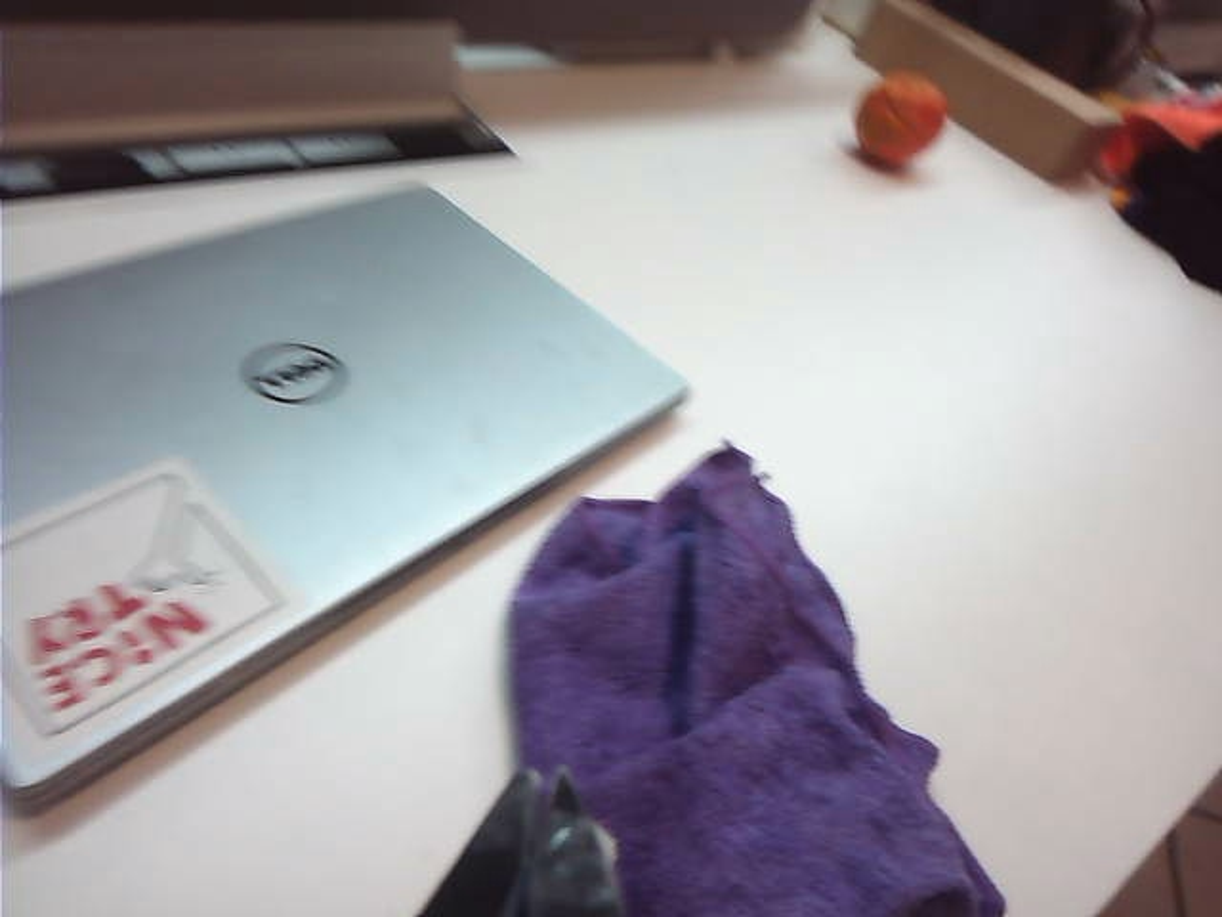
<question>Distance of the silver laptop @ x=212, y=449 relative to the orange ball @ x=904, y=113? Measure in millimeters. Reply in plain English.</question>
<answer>The orange ball @ x=904, y=113 and the silver laptop @ x=212, y=449 sit about 637mm from each other.</answer>
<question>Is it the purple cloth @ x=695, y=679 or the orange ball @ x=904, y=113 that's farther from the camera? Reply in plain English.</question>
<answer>From the camera's viewpoint, the farther of the purple cloth @ x=695, y=679 and the orange ball @ x=904, y=113 is the orange ball.</answer>
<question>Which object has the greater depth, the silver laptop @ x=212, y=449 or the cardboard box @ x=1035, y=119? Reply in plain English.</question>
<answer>In this photo, of the silver laptop @ x=212, y=449 and the cardboard box @ x=1035, y=119, the more distant one is the cardboard box.</answer>
